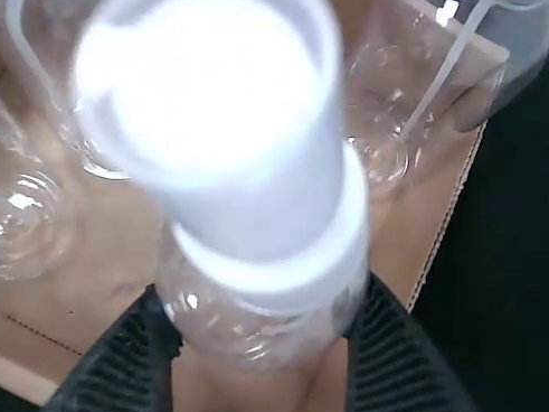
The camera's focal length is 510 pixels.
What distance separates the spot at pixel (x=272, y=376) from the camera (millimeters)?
167
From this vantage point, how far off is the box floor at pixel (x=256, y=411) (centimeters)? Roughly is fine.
16
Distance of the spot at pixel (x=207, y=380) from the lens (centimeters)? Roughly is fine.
16
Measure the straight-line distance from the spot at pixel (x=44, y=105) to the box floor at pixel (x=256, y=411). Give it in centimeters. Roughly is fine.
13
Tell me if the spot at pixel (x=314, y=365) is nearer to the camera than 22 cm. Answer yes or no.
Yes
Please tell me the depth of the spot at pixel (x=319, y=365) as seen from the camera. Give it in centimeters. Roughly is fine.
17
